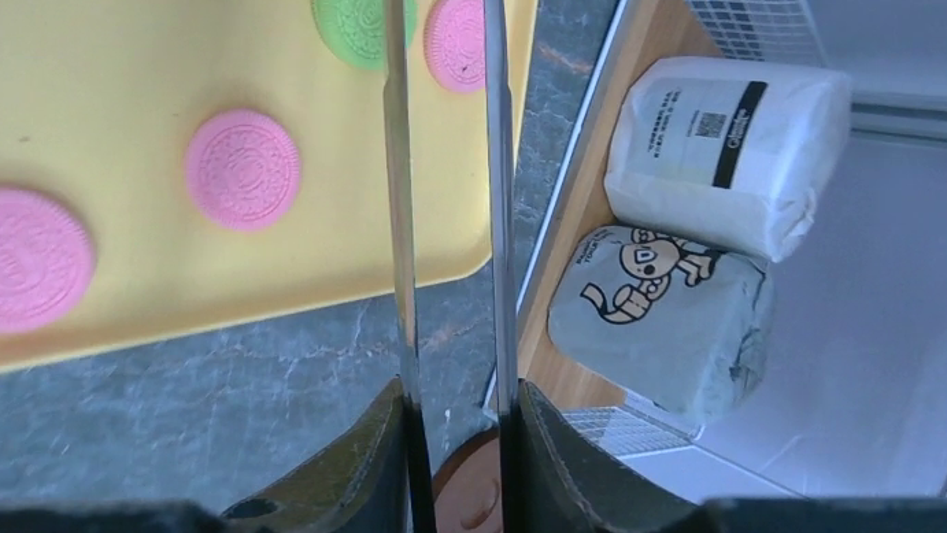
The distance between the lens and the pink macaron at (241, 158) is 0.216 metres.
The pink macaron at (241, 158) measures 0.042 metres across.
The green macaron at (351, 37) is at a depth of 0.233 metres.
